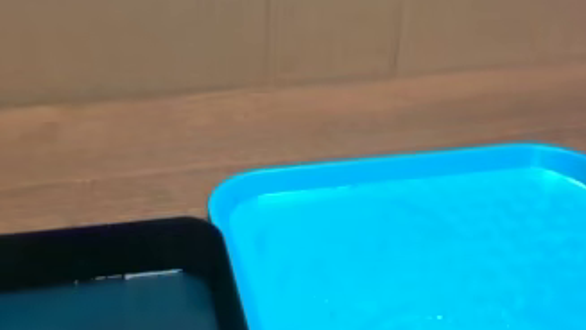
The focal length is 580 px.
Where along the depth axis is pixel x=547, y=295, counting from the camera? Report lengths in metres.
0.371 metres.
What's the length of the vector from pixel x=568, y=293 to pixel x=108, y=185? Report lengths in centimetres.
I get 32.1 centimetres.
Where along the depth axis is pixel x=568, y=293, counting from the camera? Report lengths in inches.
It's 14.7 inches away.
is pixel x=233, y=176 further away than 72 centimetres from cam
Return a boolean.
False
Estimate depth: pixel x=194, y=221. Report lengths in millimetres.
Estimated at 340 millimetres.
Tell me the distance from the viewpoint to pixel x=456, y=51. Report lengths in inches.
Approximately 27.4 inches.
